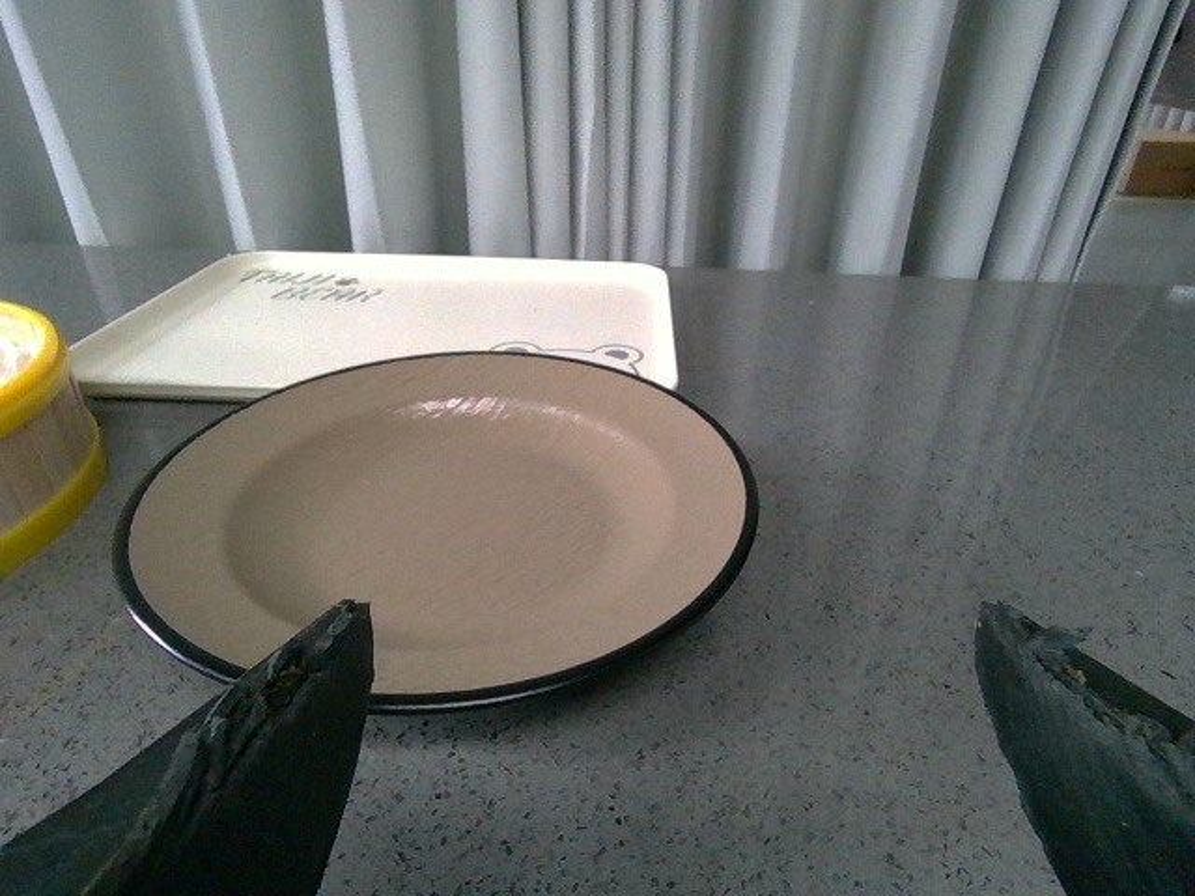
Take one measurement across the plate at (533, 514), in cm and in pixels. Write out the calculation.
Real span ~ 21.1 cm
Edges: (115, 555), (756, 509)
Span in pixels = sqrt((756 - 115)**2 + (555 - 509)**2) = 643 px
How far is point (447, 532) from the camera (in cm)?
29.2
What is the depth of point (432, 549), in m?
0.285
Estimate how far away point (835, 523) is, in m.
0.343
